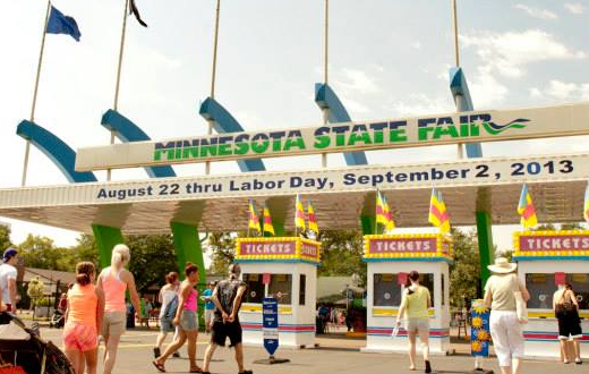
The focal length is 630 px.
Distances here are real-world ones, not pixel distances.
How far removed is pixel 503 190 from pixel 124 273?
16129 millimetres

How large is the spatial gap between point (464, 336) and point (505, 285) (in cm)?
1949

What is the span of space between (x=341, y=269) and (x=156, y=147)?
45.2 meters

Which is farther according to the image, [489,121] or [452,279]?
[452,279]

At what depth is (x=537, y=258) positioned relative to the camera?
51.8ft

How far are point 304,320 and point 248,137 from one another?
28.9 feet

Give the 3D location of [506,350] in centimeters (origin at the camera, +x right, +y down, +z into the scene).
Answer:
(305, 234, 894)

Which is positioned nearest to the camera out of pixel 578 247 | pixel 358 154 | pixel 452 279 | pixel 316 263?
pixel 578 247

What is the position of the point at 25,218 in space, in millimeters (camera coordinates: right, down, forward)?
(-12467, 1438, 29402)

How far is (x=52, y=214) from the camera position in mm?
28592

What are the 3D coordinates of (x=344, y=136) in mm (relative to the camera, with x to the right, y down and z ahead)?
(1882, -1874, 23142)

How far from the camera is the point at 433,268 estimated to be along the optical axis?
1671 cm

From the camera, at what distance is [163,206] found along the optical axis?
26252 mm

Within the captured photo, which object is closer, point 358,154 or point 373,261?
point 373,261

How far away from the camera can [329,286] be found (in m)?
46.8

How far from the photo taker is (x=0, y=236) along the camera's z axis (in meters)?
72.9

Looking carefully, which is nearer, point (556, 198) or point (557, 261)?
point (557, 261)

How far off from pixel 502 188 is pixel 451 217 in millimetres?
6746

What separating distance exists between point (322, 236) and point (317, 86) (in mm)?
36800

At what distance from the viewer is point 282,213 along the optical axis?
27.1 m

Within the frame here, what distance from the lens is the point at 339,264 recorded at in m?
68.2

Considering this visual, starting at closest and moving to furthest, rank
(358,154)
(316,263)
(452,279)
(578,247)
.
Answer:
(578,247)
(316,263)
(358,154)
(452,279)

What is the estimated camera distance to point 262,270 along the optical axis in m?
19.0
